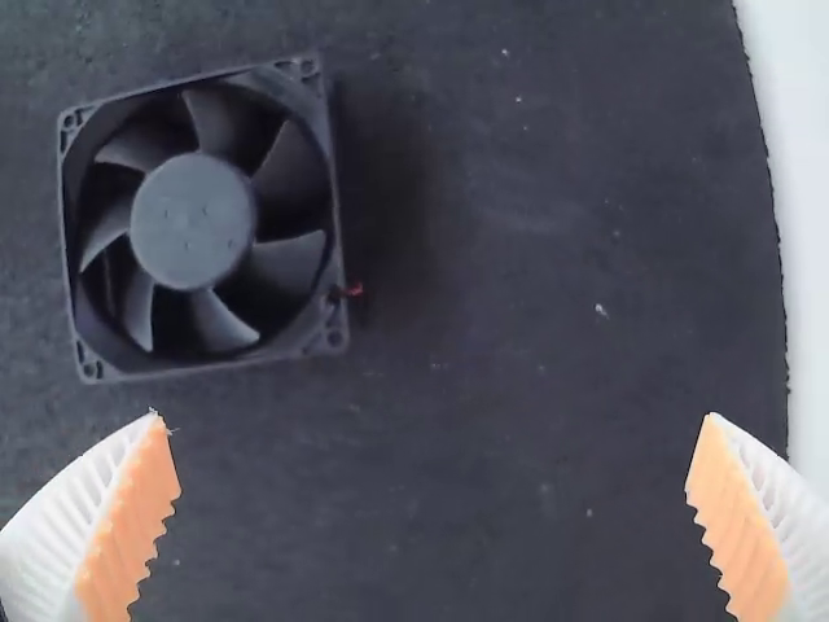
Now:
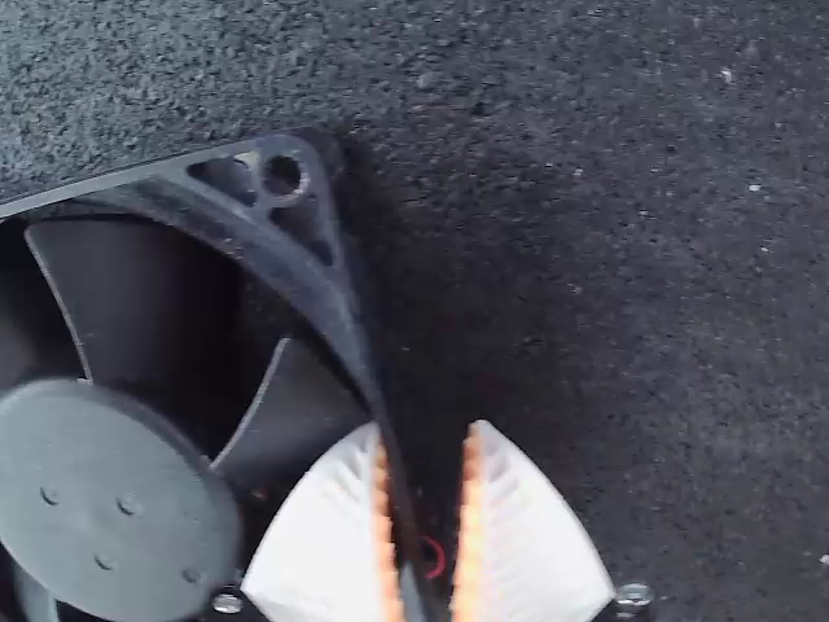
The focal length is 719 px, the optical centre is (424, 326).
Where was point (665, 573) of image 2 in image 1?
[500, 305]
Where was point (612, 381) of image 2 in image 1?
[456, 187]
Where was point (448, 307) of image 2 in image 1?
[380, 151]
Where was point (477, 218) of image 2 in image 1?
[394, 113]
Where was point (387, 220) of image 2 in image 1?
[355, 114]
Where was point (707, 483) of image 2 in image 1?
[514, 246]
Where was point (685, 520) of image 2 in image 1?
[505, 268]
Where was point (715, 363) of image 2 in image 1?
[508, 179]
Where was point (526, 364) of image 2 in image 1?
[415, 178]
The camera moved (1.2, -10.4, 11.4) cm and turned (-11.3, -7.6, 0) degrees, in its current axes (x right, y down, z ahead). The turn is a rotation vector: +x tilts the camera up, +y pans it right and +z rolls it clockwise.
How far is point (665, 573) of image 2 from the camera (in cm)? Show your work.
Match in image 1: (500, 305)
Lens distortion: too large to triangulate
Depth by eye ≈ 12.4 cm
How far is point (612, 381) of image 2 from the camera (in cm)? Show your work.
Match in image 1: (456, 187)
Lens distortion: small
With the camera's turn undone = (456, 187) rotated by (11.3, 7.6, 0) degrees = (558, 28)
Parallax in y = 28 - 381 = -353 px
Pixels from centre = 28 - 326 = -298 px
Depth = (focal length * move down - pixels from centre * move ahead) / parallax = (719 * (-10.4) - (-298) * 11.4) / (-353) = (-7477.6 - (-3397.2)) / (-353) = -4080.4 / (-353) = 11.6 cm
